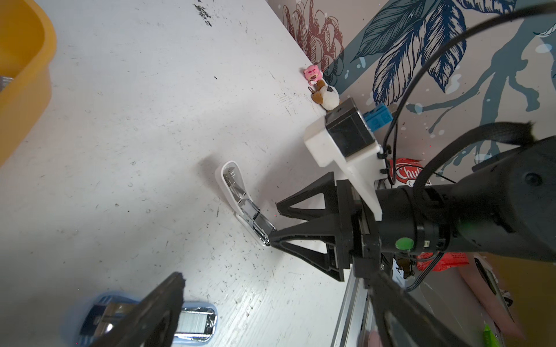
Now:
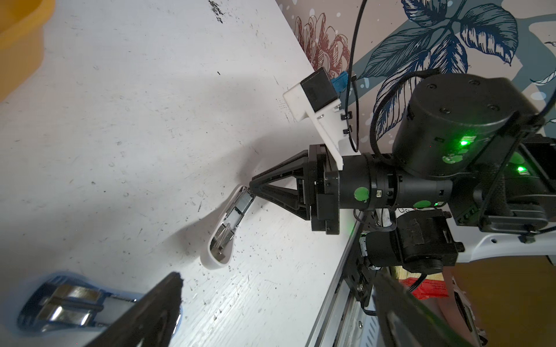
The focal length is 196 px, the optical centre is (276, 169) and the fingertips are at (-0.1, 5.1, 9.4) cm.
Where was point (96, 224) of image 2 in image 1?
[126, 243]
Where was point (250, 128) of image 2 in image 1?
[253, 127]
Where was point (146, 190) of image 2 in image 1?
[166, 203]
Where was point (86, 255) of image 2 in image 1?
[122, 273]
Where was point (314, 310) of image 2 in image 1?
[339, 294]
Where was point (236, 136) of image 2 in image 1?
[241, 137]
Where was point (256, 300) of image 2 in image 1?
[283, 292]
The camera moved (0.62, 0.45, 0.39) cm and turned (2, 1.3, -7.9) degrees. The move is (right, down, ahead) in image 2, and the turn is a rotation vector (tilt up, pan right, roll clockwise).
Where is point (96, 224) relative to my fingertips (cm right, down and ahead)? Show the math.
In image 1: (126, 243)
Lens distortion: small, but non-square pixels can throw off triangulation
Depth by eye: about 15.7 cm
Right of the camera: about -14.5 cm
Down from the camera: about 4.1 cm
Offset = (right, down, depth) - fingertips = (-14.5, 4.1, 15.7) - (-0.1, 5.1, 9.4) = (-14.4, -1.0, 6.3) cm
Between the fingers? no
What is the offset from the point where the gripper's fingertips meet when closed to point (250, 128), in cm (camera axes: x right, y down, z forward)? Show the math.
In image 1: (253, 127)
Lens distortion: small
With the camera's turn undone = (253, 127) rotated by (-2, -1.3, 7.9) degrees = (254, 131)
Shift in x = 254 - 250 = 4 px, too small to triangulate
Depth by eye: about 31.3 cm
Right of the camera: about -4.3 cm
Down from the camera: about -6.1 cm
Offset = (right, down, depth) - fingertips = (-4.3, -6.1, 31.3) - (-0.1, 5.1, 9.4) = (-4.2, -11.2, 21.9) cm
Between the fingers? no
